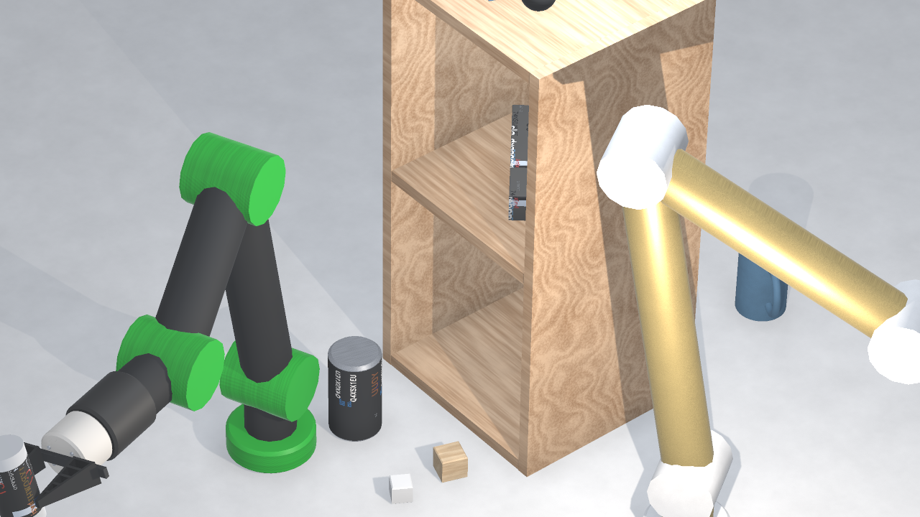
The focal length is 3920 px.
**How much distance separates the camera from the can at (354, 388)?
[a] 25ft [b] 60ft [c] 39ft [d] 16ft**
d

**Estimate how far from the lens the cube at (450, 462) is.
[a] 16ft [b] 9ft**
a

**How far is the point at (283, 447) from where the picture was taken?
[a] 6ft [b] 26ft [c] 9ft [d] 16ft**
d

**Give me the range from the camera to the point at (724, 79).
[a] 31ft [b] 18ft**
b

